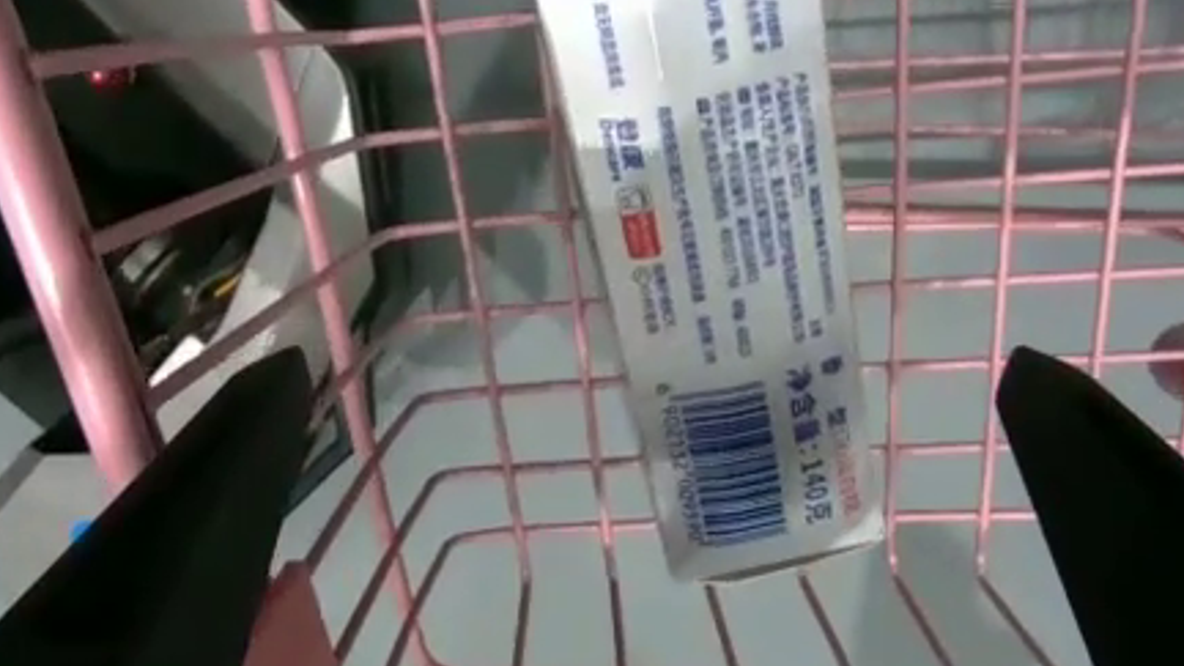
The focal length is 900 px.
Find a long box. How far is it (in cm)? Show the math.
Position in the image: (708, 220)
Endpoints: (598, 255), (842, 203)
Span in pixels = √((842 − 598)² + (255 − 203)²) = 249 px
Real span ≈ 4.0 cm
Distance = focal length × real span / span in pixels = 900 × 4.0 / 249 = 14.5 cm
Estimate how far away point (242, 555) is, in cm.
10.3
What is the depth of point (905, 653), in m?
0.986
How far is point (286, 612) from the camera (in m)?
0.142
